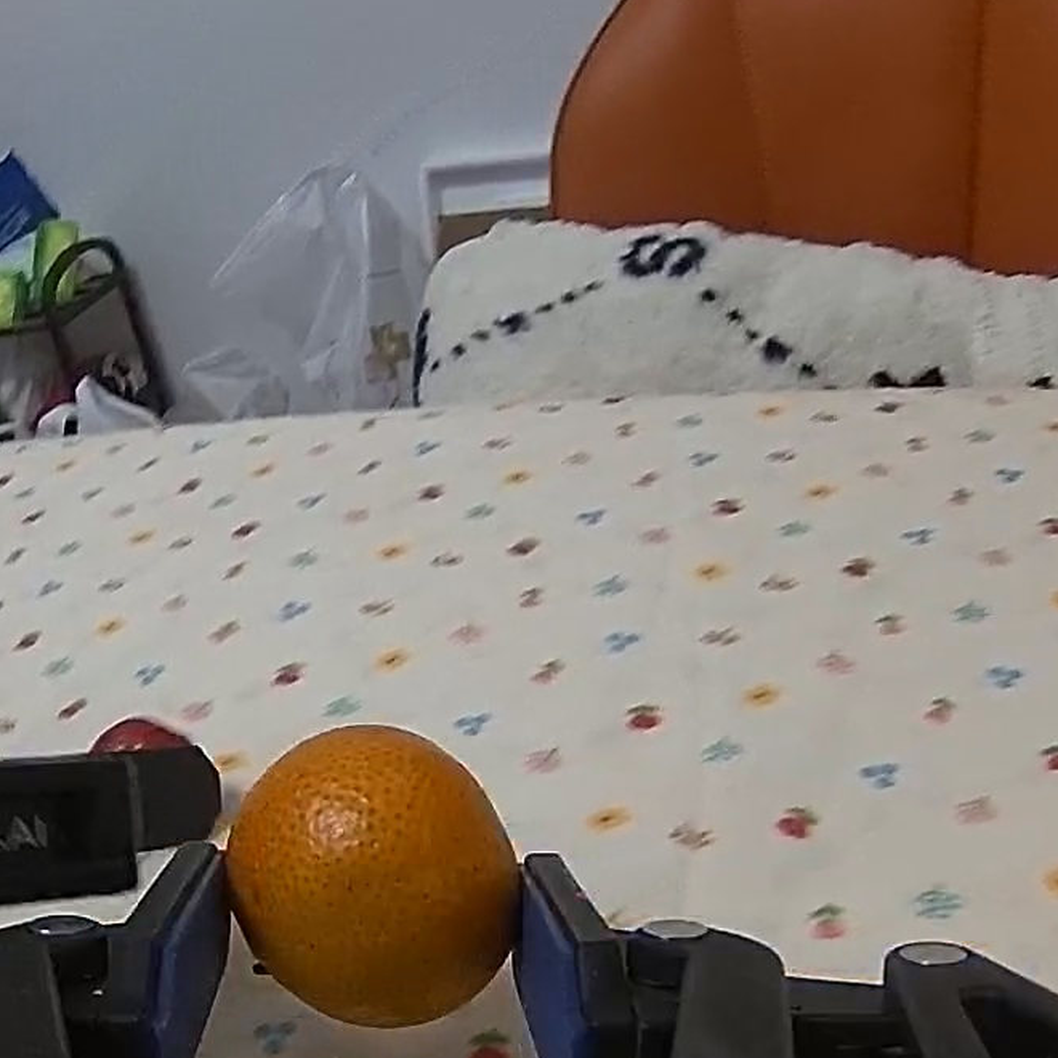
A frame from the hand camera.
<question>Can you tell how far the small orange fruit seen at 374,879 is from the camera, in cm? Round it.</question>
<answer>~12 cm</answer>
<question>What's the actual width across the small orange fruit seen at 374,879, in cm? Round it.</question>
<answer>~3 cm</answer>
